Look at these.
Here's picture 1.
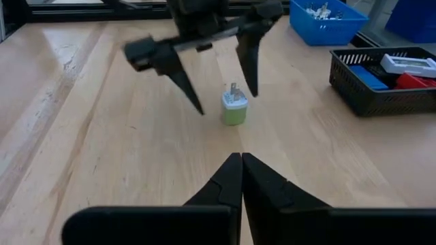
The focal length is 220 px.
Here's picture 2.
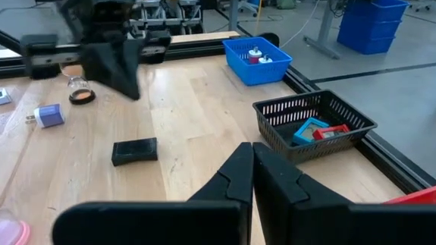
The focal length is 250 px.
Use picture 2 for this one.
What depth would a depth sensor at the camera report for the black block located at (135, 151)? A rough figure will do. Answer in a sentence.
I'd estimate 35 centimetres.
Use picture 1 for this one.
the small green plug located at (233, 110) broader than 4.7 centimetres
no
